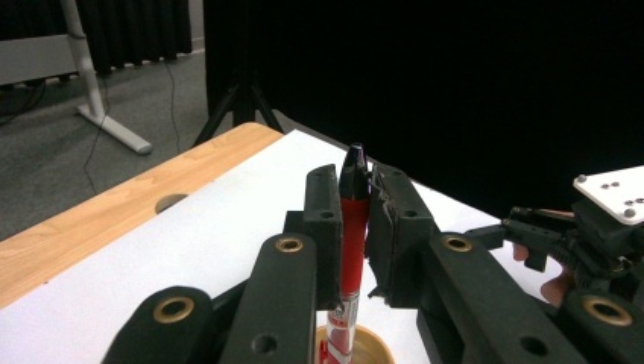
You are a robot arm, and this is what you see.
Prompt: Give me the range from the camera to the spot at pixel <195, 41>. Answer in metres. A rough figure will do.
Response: approximately 2.53 m

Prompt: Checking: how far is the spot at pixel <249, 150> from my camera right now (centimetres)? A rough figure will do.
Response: approximately 55 cm

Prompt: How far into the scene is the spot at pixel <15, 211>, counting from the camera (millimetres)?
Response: approximately 1115 mm

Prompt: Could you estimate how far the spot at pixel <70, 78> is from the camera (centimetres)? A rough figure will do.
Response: approximately 189 cm

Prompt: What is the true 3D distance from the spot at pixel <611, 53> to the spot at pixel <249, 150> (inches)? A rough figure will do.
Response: approximately 27 in

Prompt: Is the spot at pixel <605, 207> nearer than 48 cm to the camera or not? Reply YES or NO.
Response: YES

